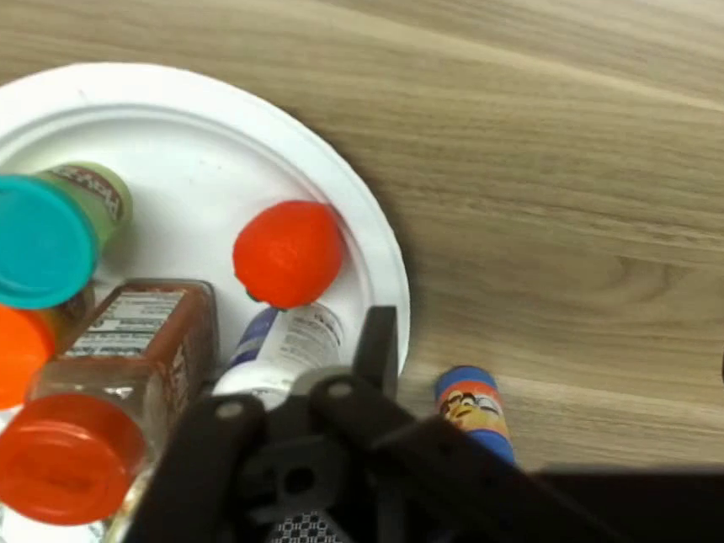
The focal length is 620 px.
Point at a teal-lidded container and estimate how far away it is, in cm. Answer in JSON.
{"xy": [28, 224], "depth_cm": 22.1}
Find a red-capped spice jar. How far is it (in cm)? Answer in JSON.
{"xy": [77, 444], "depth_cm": 19.2}
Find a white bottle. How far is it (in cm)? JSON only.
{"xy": [290, 343], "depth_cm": 25.7}
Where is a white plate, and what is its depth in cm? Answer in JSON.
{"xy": [215, 157], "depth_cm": 26.7}
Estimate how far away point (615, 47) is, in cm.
26.3
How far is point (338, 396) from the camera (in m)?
0.112
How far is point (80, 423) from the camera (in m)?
0.192
